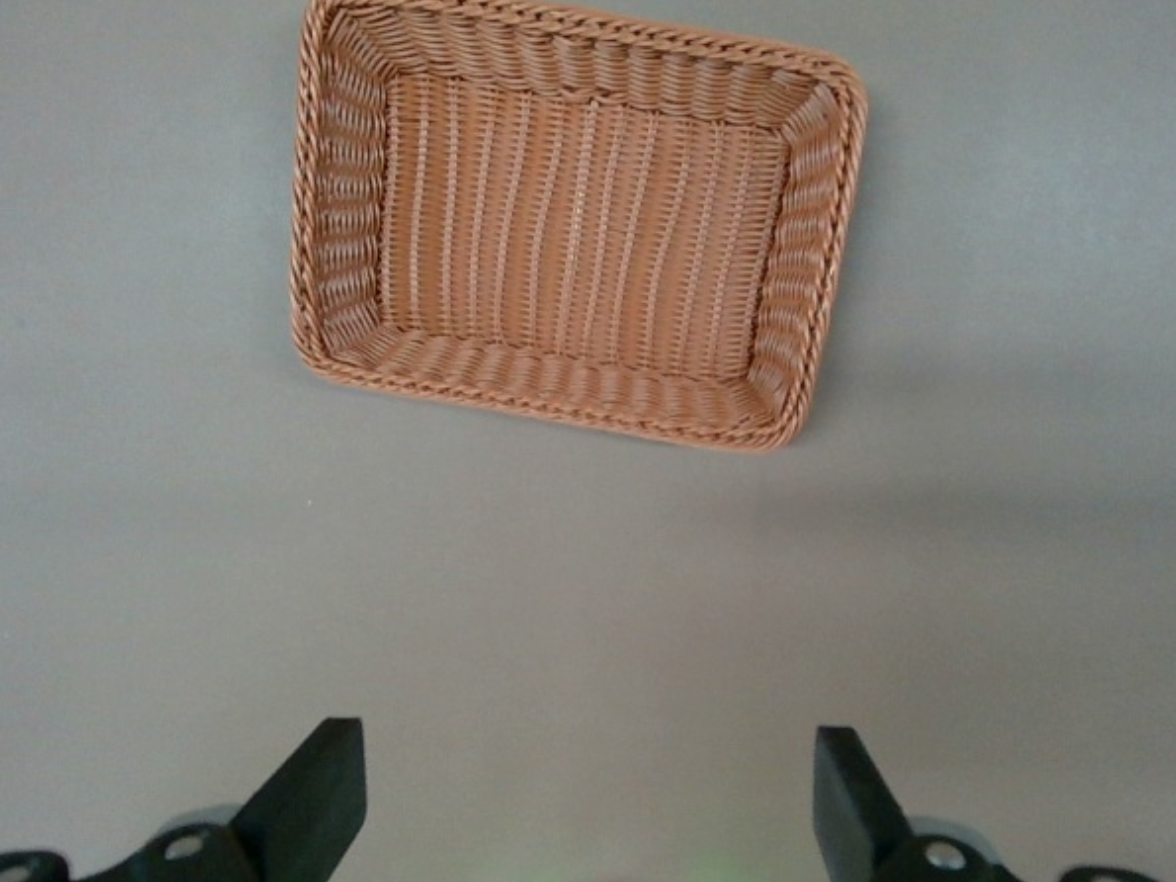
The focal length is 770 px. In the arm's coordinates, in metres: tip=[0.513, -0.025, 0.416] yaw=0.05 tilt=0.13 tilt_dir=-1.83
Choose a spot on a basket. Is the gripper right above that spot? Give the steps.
Basket: at (574, 216)
Where the gripper would land: (646, 442)
Gap right in the image ≈ -0.047 m
Gap up in the image ≈ 0.159 m
Image right, in the arm's axes = (cos(yaw), sin(yaw)) = (cos(0.05), sin(0.05)) = (0.999, 0.050)
Image up, in the arm's axes = (-sin(yaw), cos(yaw)) = (-0.050, 0.999)
Move = gap right × image right + gap up × image up = -0.047 × (0.999, 0.050) + 0.159 × (-0.050, 0.999) = (-0.055, 0.156) m
New position = tip + move = (0.513, -0.025) + (-0.055, 0.156) = (0.458, 0.131) m
Length of the move = √((-0.055)² + 0.156²) = 0.165 m
Lined up (within 0.02 m)? 0.165 ≥ 0.02, so no
